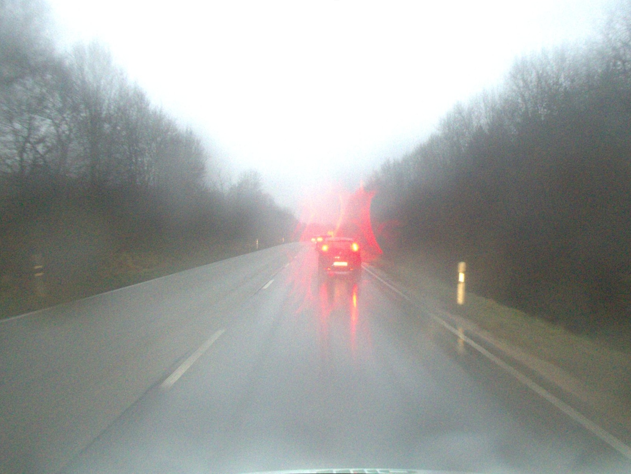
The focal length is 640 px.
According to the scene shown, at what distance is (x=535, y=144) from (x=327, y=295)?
9227 millimetres

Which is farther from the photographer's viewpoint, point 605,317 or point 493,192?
point 493,192

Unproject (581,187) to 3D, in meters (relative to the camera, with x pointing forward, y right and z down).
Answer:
(19.67, 8.33, -1.46)

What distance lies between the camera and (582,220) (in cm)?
1918

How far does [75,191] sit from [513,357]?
888 inches

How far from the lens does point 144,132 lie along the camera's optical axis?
40269 millimetres

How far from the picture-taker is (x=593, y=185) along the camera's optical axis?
59.7 ft

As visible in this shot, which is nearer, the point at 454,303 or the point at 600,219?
the point at 454,303

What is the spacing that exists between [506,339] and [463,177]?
68.8ft

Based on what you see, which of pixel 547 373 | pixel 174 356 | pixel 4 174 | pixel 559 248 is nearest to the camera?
pixel 547 373

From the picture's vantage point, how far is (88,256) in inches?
1029

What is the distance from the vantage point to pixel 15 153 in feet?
71.9

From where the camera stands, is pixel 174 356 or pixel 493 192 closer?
pixel 174 356

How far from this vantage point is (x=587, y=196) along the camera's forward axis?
19063mm

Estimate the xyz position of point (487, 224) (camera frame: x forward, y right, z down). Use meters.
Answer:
(26.14, 7.12, -0.48)

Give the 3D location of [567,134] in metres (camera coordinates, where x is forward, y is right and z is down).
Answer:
(22.54, 9.04, -3.51)

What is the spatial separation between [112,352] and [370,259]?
624 inches

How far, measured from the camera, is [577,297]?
1871 centimetres

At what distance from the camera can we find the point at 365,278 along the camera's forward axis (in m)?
23.4

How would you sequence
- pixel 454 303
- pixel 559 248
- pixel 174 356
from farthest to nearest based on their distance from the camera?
pixel 559 248
pixel 454 303
pixel 174 356

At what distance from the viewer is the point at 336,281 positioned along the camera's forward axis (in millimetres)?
23484

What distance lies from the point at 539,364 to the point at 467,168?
2304 cm

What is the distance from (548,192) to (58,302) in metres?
14.6
